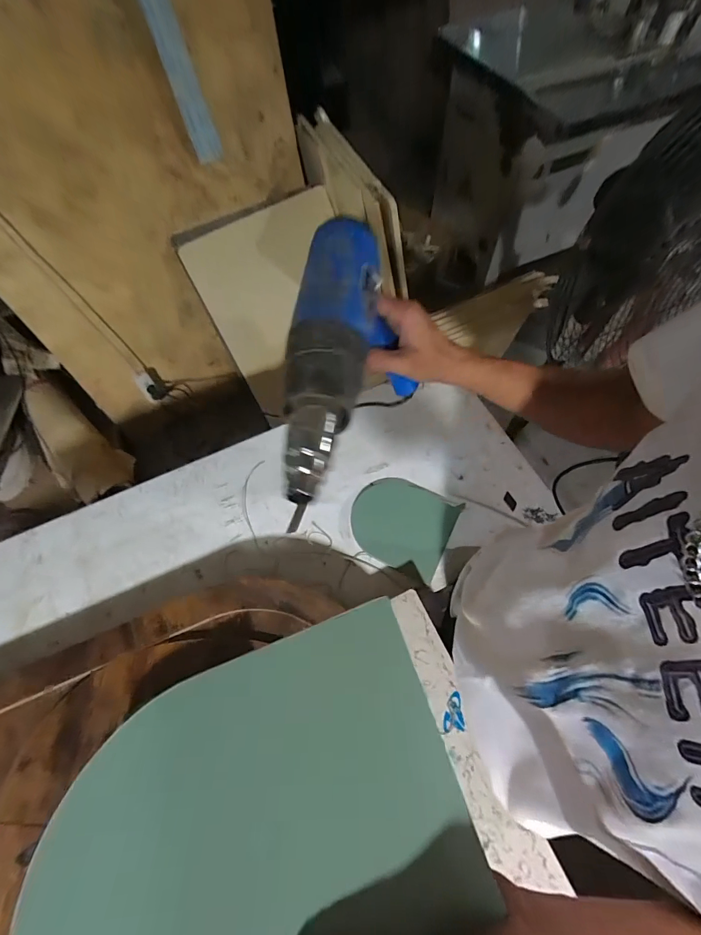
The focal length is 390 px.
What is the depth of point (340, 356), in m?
0.310
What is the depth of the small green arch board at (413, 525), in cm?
70.0
